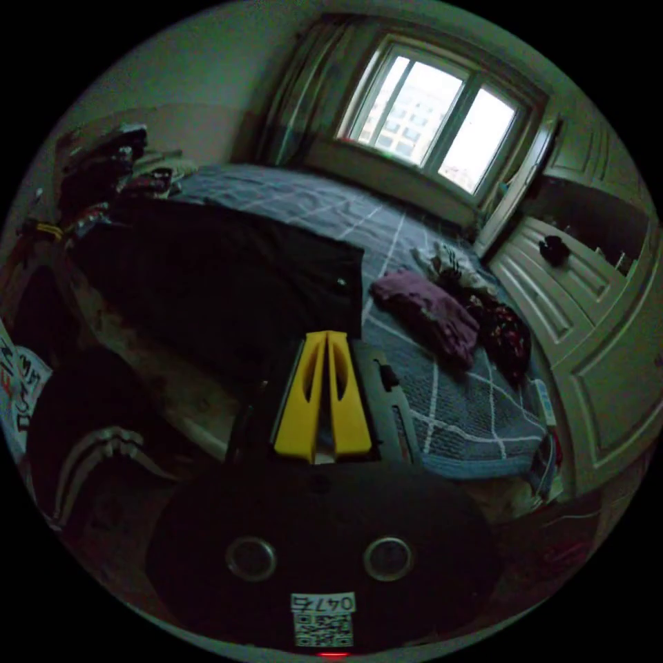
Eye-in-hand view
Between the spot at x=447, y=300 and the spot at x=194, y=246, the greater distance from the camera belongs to the spot at x=447, y=300.
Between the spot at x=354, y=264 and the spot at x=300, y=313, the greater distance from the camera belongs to the spot at x=354, y=264.
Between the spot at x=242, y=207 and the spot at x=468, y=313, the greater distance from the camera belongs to the spot at x=242, y=207.
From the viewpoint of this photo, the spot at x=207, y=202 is 0.670m away.
